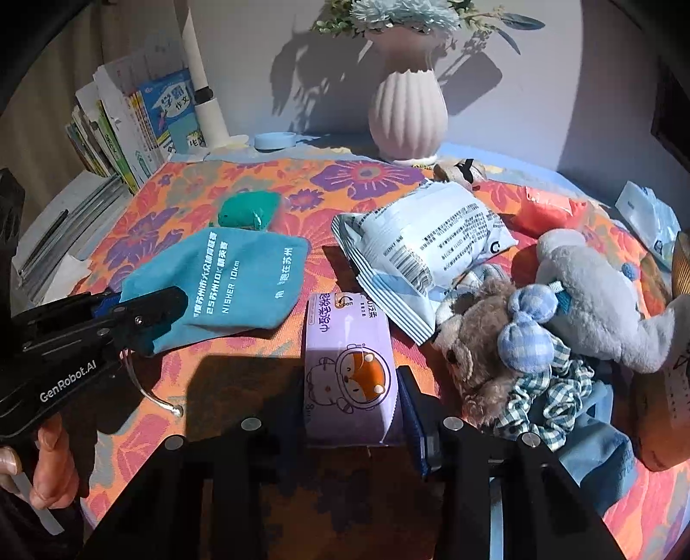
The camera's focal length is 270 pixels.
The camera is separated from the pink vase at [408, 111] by 213mm.
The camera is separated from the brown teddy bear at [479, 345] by 99mm.
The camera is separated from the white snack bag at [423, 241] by 121mm.
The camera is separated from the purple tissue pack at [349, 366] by 110mm.
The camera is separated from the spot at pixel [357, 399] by 101mm.
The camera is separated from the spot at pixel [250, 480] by 54mm.
